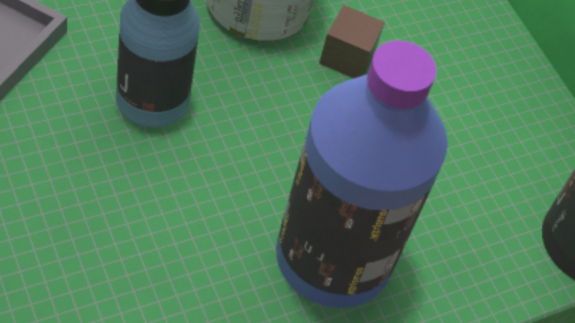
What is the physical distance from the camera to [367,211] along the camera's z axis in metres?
0.530

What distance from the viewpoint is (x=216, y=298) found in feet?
1.980

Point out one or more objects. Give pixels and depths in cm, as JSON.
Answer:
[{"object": "bottle", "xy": [362, 179], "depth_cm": 51.3}, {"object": "block", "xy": [351, 42], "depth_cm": 68.7}]

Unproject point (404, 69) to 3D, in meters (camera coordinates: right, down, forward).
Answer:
(0.053, -0.042, 0.491)

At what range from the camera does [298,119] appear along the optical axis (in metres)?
0.683

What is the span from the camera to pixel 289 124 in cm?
68.0

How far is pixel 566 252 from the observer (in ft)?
2.083

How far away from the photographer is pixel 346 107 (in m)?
0.514

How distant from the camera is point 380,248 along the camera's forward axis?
562mm

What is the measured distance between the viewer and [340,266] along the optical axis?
57.5 cm

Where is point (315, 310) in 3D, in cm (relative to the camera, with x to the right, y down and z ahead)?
(1.6, 8.3, 60.8)
